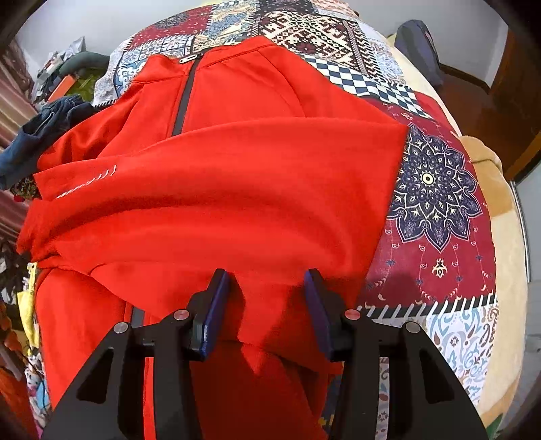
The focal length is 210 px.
I'm trying to tell which is farther from the camera, point (248,140) or point (186,97). Use a full sentence.
Answer:
Comparing point (248,140) with point (186,97), the object at greater depth is point (186,97).
Taking depth into account, what's the distance between point (172,196) and point (186,97)? Use a full sentence.
Answer:
The actual distance between point (172,196) and point (186,97) is close to 5.2 in.
What's the depth to point (266,70)? Use a full sentence.
Answer:
Along the camera's viewing axis, point (266,70) is 6.8 in out.
Between point (210,203) and point (248,140), what's the distance? Use a full sentence.
Answer:
Measured point to point, point (210,203) and point (248,140) are 2.0 in apart.
Judge whether point (210,203) lies more than 3 in away from the camera.
Answer:
Yes
